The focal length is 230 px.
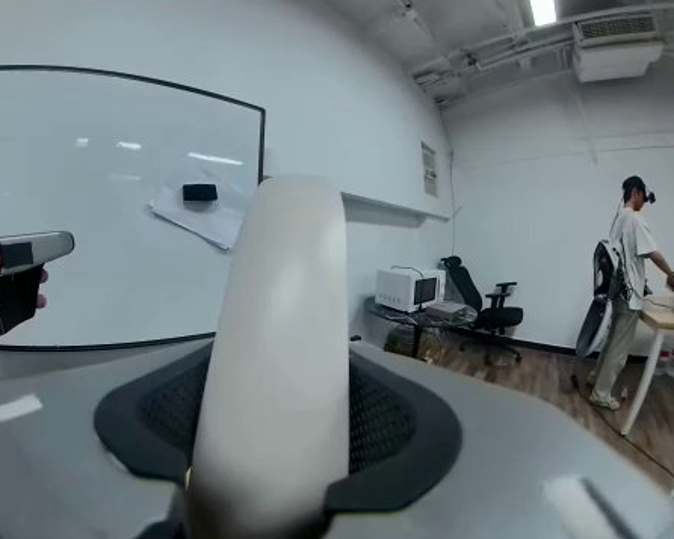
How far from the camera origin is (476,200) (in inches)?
103.83

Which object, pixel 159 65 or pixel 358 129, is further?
pixel 358 129

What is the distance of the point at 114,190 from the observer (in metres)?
0.438

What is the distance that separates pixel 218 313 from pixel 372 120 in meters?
1.700

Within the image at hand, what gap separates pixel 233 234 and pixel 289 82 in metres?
0.971

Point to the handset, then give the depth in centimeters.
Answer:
[269,358], 8.3 centimeters

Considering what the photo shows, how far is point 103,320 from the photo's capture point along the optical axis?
1.515ft

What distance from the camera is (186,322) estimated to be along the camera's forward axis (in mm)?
661

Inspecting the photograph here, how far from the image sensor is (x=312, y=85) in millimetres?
1124

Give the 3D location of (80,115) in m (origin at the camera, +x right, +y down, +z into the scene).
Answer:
(-0.730, -0.444, 0.306)

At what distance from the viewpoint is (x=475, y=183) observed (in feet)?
8.588

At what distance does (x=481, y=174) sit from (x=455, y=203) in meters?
0.473

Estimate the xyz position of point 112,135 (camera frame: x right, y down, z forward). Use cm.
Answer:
(-65.3, -39.4, 39.7)

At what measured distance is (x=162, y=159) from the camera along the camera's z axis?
20.73 inches

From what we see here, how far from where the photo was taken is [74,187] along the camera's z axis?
1.142 ft

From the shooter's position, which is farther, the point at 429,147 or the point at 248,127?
the point at 429,147

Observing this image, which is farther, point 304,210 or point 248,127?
point 248,127

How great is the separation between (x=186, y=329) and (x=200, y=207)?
42.6 cm
